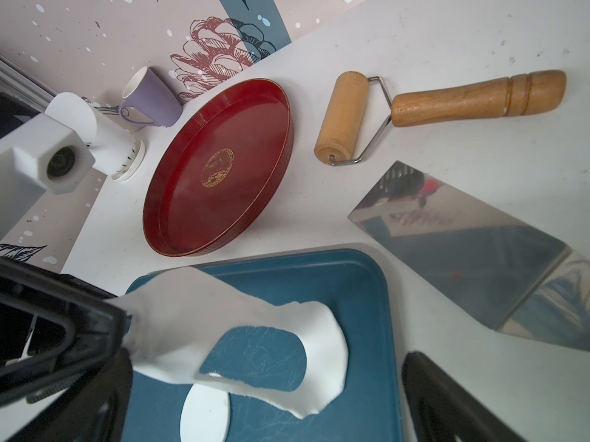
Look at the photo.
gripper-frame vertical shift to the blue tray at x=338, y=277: down by 6 cm
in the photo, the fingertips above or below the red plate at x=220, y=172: below
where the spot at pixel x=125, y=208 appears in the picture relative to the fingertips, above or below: above
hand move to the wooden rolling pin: right by 19 cm / up by 8 cm / forward by 15 cm
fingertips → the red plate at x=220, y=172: 35 cm
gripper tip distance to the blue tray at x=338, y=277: 15 cm
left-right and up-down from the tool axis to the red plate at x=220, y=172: left by 10 cm / down by 3 cm
